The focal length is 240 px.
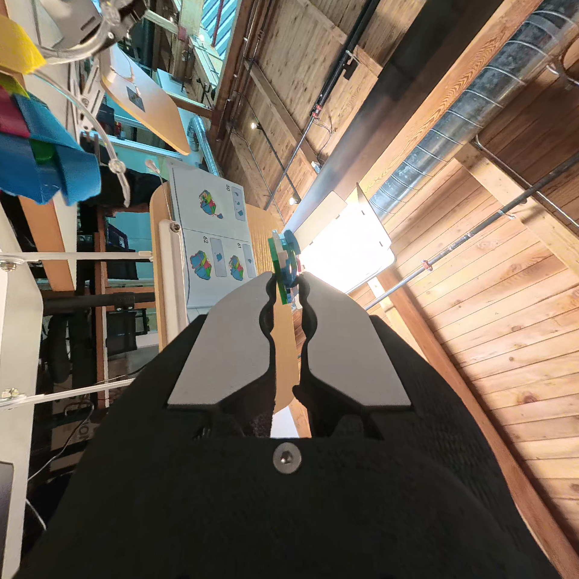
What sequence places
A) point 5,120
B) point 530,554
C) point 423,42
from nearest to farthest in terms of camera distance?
point 530,554, point 5,120, point 423,42

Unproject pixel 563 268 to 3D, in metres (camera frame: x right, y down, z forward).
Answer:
(1.969, -0.148, 1.745)

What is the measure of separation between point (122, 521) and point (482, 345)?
276.9cm

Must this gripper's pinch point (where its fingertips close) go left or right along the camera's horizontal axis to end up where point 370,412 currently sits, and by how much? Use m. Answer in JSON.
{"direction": "right", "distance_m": 0.021}

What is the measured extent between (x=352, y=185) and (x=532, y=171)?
1365 millimetres

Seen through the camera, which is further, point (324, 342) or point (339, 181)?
point (339, 181)

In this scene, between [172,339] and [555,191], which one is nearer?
[172,339]

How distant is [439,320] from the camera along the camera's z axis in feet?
7.914

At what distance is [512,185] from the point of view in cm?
166.5

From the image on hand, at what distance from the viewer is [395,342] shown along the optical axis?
83mm

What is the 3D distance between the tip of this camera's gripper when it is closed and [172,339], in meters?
0.184

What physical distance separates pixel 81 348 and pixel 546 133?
336.6cm

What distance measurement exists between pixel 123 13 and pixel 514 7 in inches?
94.06

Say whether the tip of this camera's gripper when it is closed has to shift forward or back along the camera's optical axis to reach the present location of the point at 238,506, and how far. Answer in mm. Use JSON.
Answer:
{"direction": "back", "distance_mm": 101}

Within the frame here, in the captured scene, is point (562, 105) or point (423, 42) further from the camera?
point (562, 105)

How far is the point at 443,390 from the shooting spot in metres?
0.068

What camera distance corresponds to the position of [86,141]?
2263 mm

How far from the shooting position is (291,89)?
412.0cm

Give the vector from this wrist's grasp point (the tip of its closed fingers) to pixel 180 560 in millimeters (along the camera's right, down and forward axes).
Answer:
(-16, 50, -107)

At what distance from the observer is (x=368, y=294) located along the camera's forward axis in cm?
306.2

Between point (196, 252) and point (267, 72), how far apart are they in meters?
5.999

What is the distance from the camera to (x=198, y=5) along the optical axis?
4849mm

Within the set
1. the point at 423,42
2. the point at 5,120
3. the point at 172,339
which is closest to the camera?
the point at 5,120

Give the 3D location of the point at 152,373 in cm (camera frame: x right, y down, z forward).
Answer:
(-4.1, 2.5, 7.2)

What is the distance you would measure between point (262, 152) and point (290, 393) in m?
5.466

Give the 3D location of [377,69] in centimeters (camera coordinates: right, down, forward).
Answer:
(93.8, -233.7, 258.4)

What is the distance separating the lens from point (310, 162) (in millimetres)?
3453
